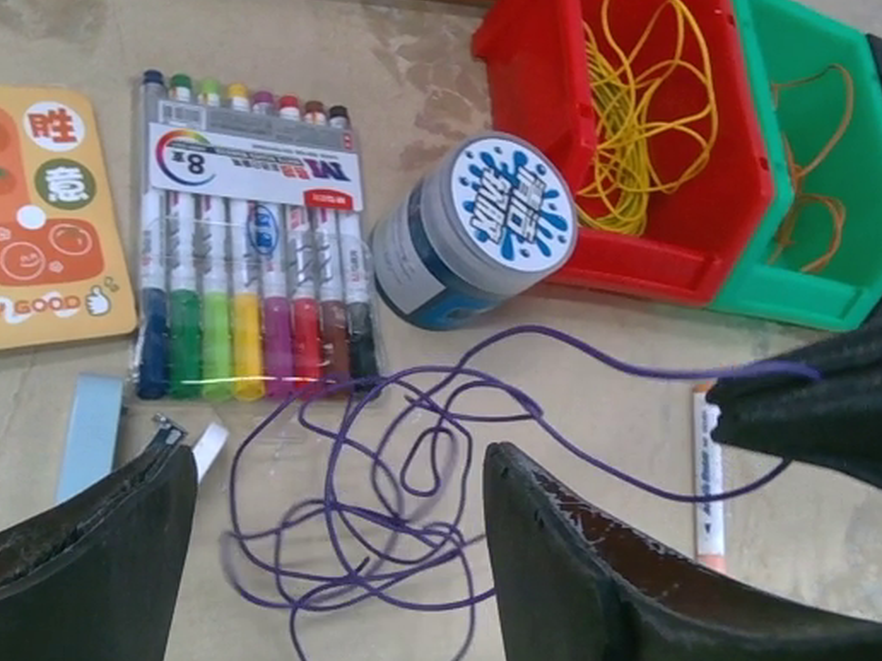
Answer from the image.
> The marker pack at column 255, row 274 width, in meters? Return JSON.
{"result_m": 0.09}
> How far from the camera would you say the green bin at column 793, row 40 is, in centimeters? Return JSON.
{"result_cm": 43}
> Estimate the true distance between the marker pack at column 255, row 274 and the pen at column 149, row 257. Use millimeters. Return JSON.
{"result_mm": 42}
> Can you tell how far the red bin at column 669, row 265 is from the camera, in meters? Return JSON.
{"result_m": 0.37}
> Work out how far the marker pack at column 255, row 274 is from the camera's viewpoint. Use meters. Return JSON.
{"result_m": 0.30}
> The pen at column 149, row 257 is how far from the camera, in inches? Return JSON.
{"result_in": 11}
